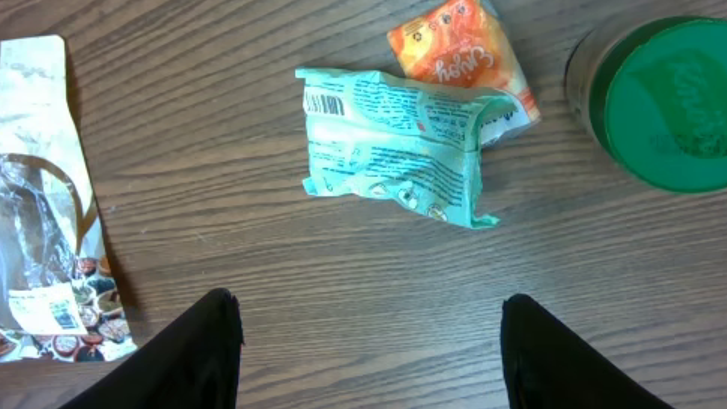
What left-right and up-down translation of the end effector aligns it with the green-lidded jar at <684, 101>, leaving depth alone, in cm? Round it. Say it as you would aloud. Eleven centimetres right and one centimetre up.
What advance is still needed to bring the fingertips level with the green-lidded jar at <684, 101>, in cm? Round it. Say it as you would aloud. Ten centimetres.
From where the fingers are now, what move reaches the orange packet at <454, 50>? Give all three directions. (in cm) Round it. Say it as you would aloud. Three centimetres right, one centimetre up and seventeen centimetres forward.
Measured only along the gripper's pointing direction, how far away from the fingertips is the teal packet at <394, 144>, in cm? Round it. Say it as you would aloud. Sixteen centimetres.
